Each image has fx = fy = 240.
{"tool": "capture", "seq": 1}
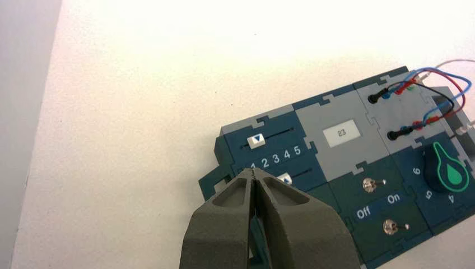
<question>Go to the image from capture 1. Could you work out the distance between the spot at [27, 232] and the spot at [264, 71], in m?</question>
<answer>0.421 meters</answer>
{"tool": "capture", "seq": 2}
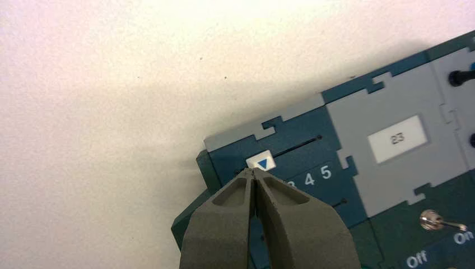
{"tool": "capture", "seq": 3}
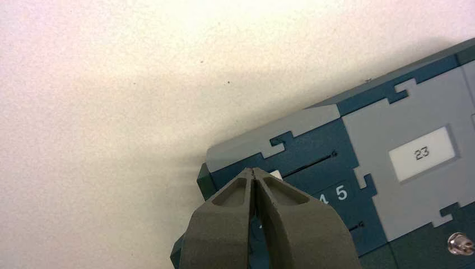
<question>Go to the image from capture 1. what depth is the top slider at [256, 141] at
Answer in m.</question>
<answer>0.286 meters</answer>
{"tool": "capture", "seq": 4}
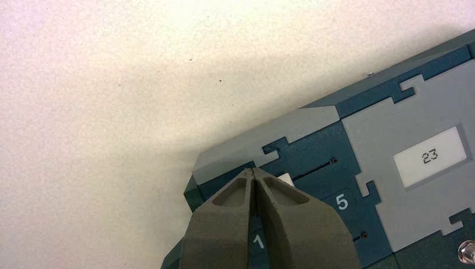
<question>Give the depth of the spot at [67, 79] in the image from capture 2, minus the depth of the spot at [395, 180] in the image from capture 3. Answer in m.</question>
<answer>0.077 meters</answer>
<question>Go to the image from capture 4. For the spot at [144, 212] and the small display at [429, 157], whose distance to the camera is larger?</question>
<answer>The spot at [144, 212]</answer>
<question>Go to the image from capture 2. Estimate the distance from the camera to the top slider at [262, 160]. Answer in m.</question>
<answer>0.179 meters</answer>
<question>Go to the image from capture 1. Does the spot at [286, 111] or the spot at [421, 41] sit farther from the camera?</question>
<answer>The spot at [421, 41]</answer>
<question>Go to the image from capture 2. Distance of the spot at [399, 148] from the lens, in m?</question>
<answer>0.199 meters</answer>
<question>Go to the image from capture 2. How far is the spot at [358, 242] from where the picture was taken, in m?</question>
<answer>0.195 meters</answer>
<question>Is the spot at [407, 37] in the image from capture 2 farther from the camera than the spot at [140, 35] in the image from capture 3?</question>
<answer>Yep</answer>
